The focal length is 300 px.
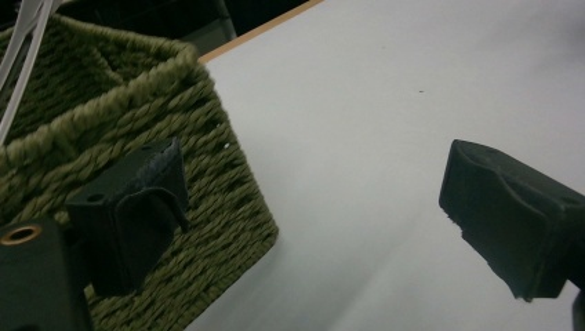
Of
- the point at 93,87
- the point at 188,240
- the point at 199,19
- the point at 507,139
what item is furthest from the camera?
the point at 199,19

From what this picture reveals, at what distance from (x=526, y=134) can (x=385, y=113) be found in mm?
100

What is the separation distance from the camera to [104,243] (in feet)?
0.217

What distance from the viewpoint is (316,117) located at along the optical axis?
0.911 feet

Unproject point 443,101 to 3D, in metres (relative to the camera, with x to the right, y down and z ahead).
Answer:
(0.128, -0.055, 0.254)

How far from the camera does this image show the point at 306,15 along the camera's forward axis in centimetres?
52.9

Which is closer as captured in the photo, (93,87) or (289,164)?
(289,164)

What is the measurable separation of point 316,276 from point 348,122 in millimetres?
144

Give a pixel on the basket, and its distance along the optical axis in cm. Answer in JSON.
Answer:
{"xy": [90, 130], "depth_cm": 10.1}

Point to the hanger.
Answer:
[24, 42]

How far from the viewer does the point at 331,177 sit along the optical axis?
217 millimetres

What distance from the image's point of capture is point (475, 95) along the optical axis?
25.0 centimetres

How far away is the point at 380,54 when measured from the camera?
1.142 feet

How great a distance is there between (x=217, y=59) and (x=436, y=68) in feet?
1.030

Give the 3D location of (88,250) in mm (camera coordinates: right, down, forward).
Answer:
(-46, 19, 67)

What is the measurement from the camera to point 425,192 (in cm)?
18.9

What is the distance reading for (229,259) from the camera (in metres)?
0.164

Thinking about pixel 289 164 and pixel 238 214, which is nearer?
pixel 238 214
